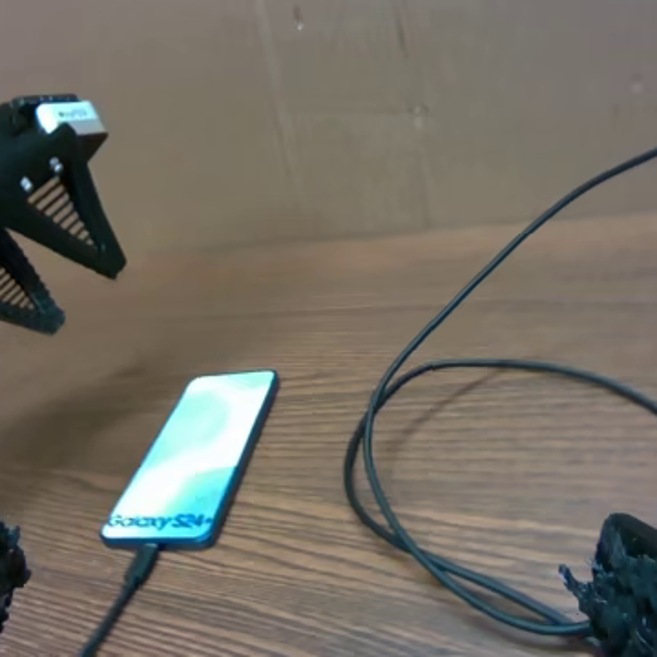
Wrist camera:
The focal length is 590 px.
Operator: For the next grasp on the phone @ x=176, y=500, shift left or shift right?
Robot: left
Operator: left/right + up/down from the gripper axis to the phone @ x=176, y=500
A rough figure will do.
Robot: 8 cm left / 17 cm down
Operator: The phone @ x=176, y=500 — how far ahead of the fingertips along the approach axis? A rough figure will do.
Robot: 21 cm
